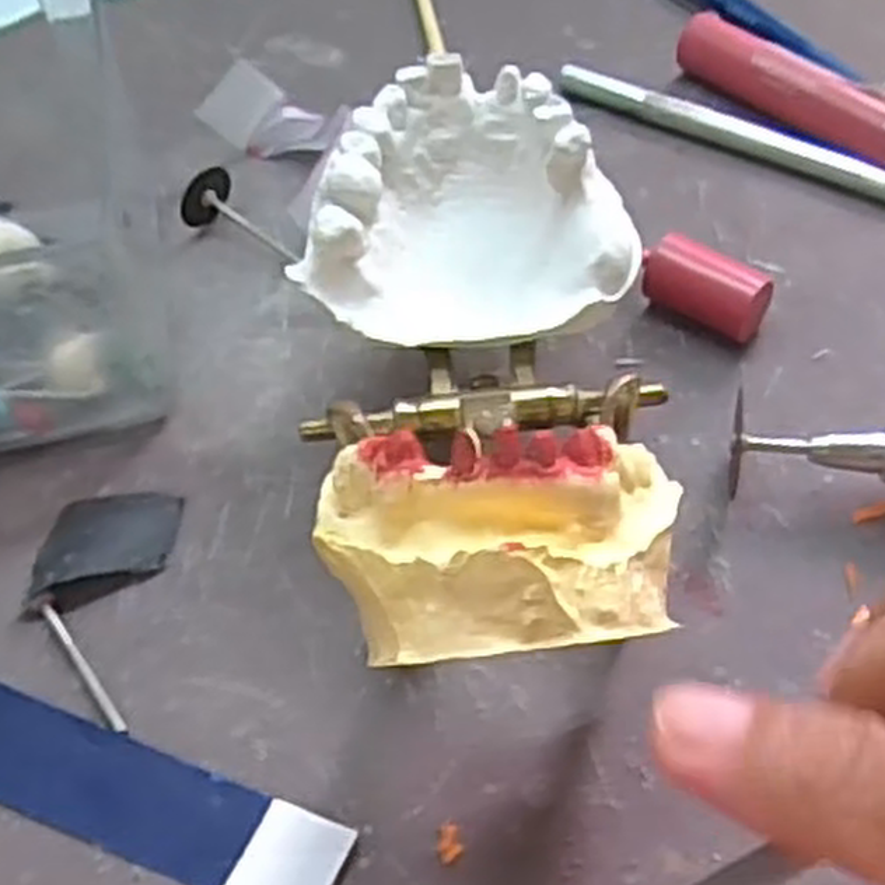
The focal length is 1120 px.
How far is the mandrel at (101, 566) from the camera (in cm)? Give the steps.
Edges: (170, 493), (108, 728)
Real size ≈ 5.3 cm
Size in pixels = √((170 − 108)² + (728 − 493)²) = 243 px
Distance = focal length × real size / size in pixels = 1120 × 5.3 / 243 = 24.4 cm
